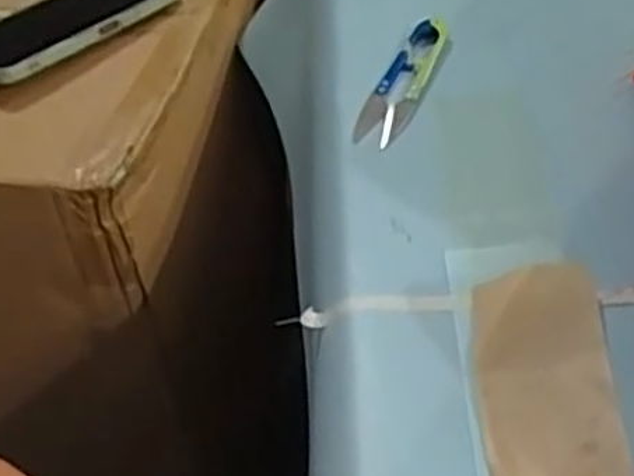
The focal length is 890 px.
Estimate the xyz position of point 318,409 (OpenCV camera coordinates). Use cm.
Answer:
(0.1, 7.9, 41.1)

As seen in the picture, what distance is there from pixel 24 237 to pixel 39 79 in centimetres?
11.0

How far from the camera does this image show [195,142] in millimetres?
629

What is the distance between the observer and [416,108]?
1.669 ft

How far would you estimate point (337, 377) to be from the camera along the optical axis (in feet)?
1.35

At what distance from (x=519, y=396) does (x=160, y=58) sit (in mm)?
350

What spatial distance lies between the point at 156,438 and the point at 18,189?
0.26m

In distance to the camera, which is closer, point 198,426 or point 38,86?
point 38,86

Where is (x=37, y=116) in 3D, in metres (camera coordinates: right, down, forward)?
(-0.176, -0.076, 0.566)

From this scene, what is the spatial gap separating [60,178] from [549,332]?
0.29 meters

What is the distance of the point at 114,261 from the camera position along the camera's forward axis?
55.5 centimetres

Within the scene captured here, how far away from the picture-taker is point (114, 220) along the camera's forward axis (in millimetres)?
541

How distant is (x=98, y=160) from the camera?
529 mm

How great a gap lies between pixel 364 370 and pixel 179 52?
0.29 meters

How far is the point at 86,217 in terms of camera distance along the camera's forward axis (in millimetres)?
533

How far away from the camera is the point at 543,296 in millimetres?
397

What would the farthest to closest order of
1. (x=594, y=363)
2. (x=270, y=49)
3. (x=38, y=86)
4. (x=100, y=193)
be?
(x=270, y=49)
(x=38, y=86)
(x=100, y=193)
(x=594, y=363)

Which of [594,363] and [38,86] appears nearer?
[594,363]

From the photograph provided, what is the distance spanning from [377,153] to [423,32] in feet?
0.36

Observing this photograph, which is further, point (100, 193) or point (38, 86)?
point (38, 86)

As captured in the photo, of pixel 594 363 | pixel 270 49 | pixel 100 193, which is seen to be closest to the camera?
pixel 594 363

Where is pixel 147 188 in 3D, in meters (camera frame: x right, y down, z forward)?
(-0.105, -0.031, 0.559)

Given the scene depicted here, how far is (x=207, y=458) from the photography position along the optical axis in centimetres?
71.0
